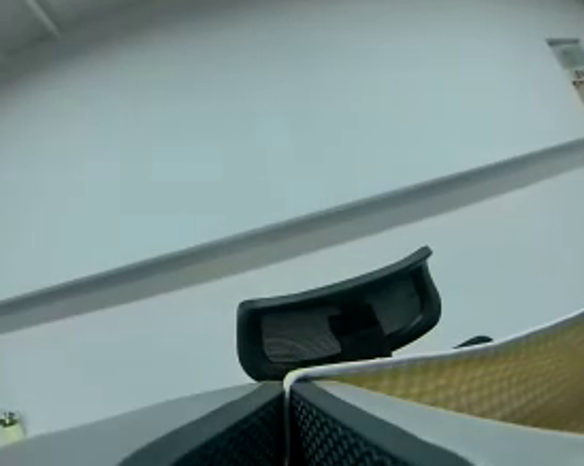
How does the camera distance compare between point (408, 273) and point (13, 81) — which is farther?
point (13, 81)

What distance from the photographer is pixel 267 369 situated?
0.487 meters

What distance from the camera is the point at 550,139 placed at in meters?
1.652

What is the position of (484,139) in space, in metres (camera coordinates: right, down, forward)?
(1.090, -0.524, 1.624)

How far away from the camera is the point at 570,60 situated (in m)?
1.804

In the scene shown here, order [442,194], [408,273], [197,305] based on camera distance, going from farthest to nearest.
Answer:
[442,194] → [197,305] → [408,273]

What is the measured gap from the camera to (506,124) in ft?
5.415

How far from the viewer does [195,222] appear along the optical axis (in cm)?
148.8

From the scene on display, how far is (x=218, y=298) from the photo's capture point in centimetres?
147.3

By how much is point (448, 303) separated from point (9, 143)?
104.40 inches

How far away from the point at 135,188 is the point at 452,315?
1.712 metres

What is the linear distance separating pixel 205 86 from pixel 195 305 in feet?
3.792

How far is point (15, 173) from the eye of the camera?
1513 mm

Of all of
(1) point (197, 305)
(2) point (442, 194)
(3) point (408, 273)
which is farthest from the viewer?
(2) point (442, 194)

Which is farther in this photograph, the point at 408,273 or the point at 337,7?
the point at 337,7

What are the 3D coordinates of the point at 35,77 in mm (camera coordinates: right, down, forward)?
(-1671, -1001, 1638)

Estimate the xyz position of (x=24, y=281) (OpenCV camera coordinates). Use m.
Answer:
(-1.405, 0.270, 1.410)

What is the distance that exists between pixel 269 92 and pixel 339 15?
0.747m

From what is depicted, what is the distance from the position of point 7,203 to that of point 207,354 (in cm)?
142.5

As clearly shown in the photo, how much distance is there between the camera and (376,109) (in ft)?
5.346

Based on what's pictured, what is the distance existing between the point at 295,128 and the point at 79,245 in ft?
4.082

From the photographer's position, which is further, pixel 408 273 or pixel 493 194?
pixel 493 194

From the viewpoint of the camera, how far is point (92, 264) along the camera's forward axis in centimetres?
143.8
